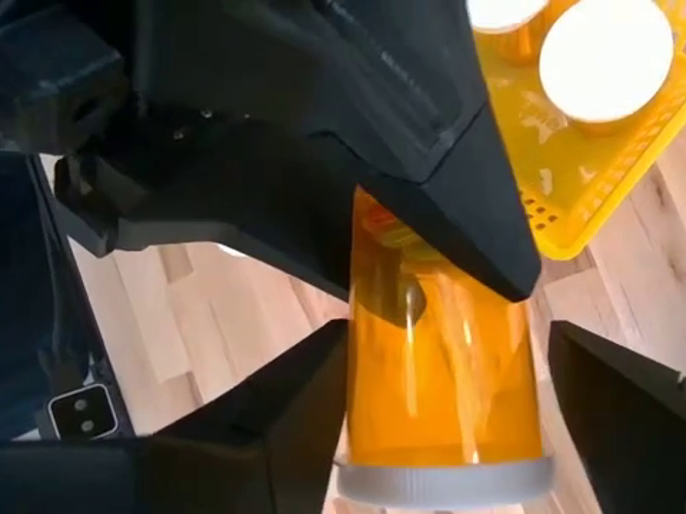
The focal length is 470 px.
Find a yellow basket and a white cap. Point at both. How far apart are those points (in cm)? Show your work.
Yellow basket: at (578, 169), depth ~ 23.5 cm
White cap: at (472, 486), depth ~ 8.1 cm
Difference across the image ~ 11.2 cm
Depth difference = 23.5 - 8.1 = 15.4 cm
Total distance = sqrt(difference across the image**2 + depth difference**2) = sqrt(11.2**2 + 15.4**2) = 19.0 cm
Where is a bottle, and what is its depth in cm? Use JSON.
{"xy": [443, 429], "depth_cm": 8.6}
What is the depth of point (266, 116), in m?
0.070
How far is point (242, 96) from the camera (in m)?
0.066
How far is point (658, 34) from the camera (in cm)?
16.1
